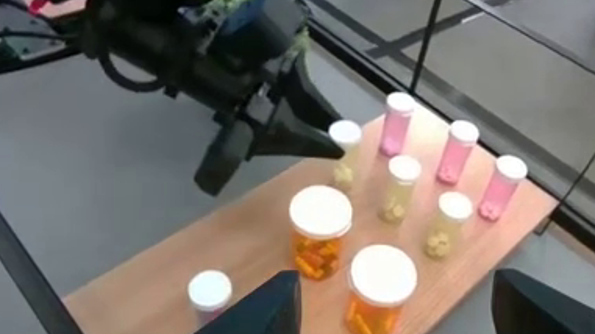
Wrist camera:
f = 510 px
Say whether the small medicine bottle seen at (383, 267) is less than 50 cm from the pincer tips.
[a] Yes [b] No
-> [a] Yes
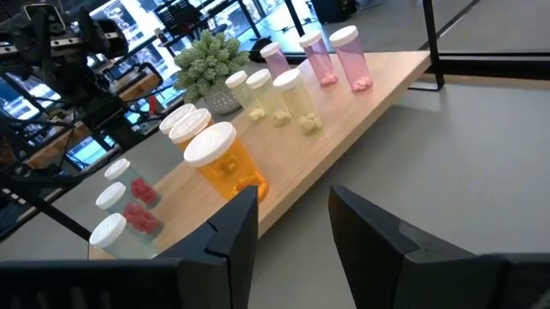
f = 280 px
Say whether the small medicine bottle seen at (216, 154) is less than 20 cm from the pincer tips.
[a] Yes [b] No
-> [a] Yes
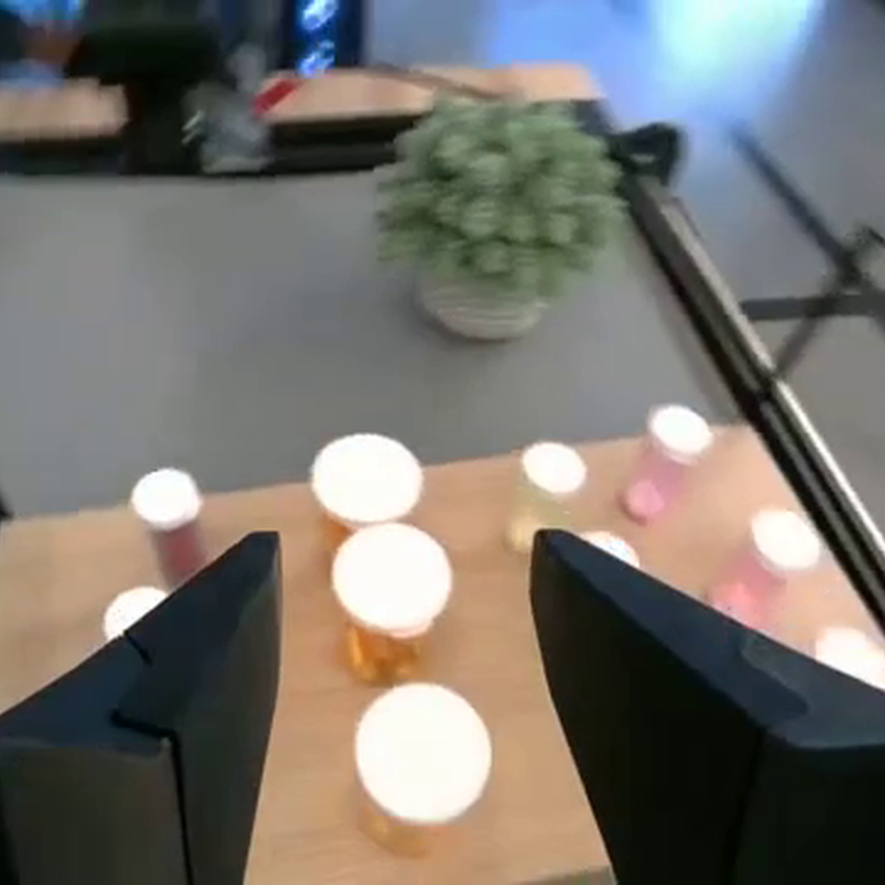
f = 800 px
Say whether the cap seen at (421, 738) is less than 9 cm from the pincer tips.
[a] No [b] Yes
-> [a] No
